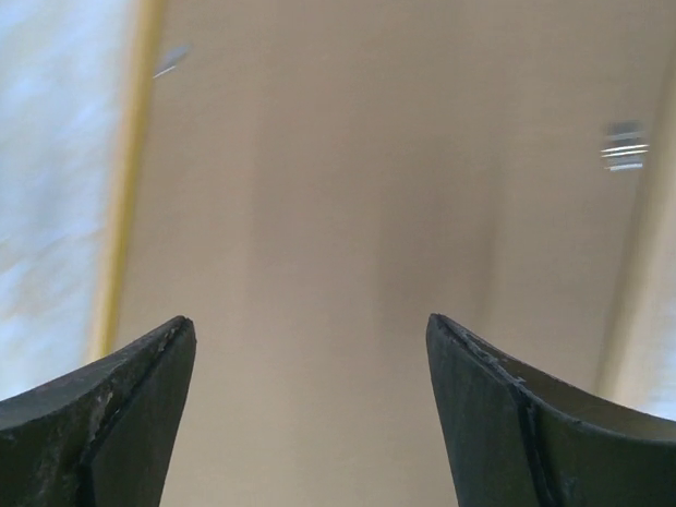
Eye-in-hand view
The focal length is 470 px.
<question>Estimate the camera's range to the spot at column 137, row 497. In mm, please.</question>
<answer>It's about 99 mm away.</answer>
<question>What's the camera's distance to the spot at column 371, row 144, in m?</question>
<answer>About 0.274 m from the camera.</answer>
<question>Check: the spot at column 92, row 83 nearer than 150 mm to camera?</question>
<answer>No</answer>
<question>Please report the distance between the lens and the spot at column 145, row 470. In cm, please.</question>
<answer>It's 10.3 cm away.</answer>
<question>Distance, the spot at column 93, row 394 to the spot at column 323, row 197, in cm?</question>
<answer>The distance is about 21.3 cm.</answer>
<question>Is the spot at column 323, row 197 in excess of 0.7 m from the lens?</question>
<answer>No</answer>
